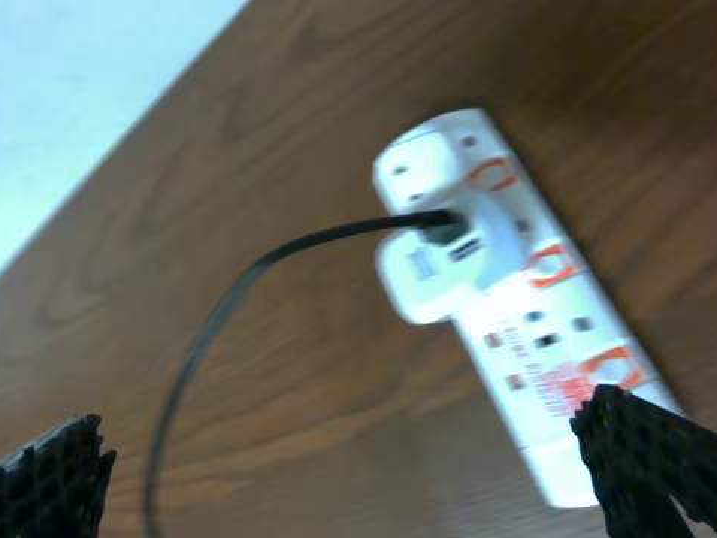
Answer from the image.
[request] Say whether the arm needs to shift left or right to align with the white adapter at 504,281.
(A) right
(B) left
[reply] A
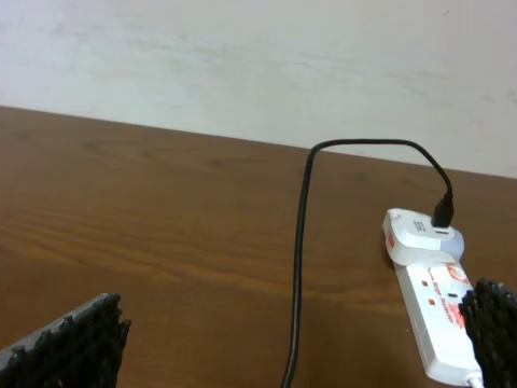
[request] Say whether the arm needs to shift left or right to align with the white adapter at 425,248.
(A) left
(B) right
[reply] B
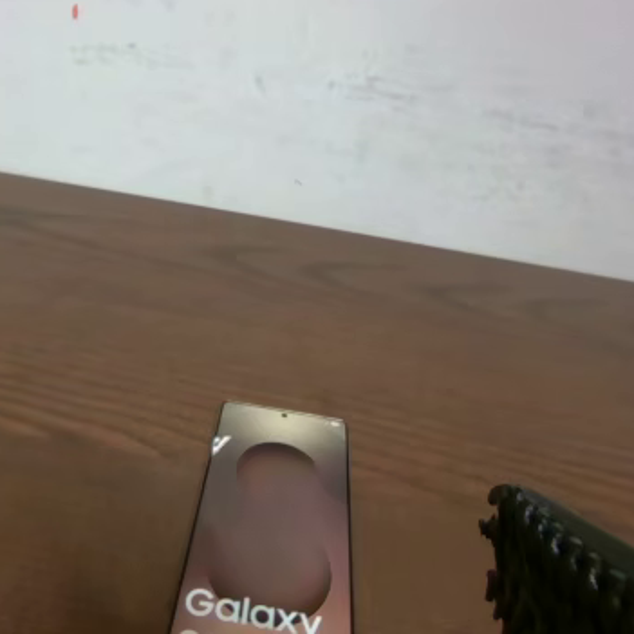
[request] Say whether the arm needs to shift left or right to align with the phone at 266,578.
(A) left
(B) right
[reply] B
